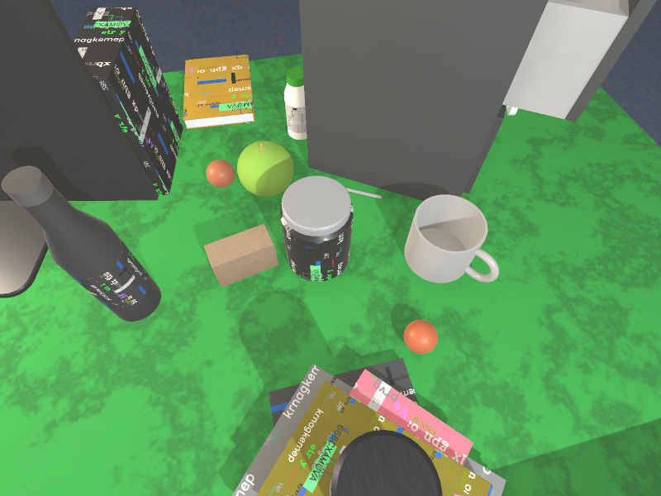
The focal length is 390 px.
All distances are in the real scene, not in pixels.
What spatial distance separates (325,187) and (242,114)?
31.3 cm

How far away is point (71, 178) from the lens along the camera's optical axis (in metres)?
0.442

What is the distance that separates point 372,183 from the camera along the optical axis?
616 millimetres

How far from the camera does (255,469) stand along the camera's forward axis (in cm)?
38.8

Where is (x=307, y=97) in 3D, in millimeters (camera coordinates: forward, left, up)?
(527, 30, 202)

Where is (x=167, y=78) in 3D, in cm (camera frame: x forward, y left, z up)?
(76.6, 31.7, 33.0)

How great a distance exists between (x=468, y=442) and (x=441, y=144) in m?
0.348

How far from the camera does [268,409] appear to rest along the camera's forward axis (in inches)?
17.50

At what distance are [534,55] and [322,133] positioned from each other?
27.8cm

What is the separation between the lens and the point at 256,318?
1.648 feet

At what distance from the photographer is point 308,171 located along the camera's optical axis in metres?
0.638

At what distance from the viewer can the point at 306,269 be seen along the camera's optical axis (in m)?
0.502

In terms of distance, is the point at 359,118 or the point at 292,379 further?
the point at 359,118

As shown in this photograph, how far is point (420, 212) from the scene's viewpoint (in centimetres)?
52.0

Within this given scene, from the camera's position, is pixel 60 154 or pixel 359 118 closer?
pixel 60 154

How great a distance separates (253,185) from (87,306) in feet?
0.875

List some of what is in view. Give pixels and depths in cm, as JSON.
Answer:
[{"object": "bottle", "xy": [295, 103], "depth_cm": 61.5}, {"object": "book", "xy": [218, 92], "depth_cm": 71.2}, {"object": "box", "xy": [133, 88], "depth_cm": 50.1}]

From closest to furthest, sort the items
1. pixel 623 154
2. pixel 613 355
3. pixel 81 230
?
pixel 81 230 → pixel 613 355 → pixel 623 154
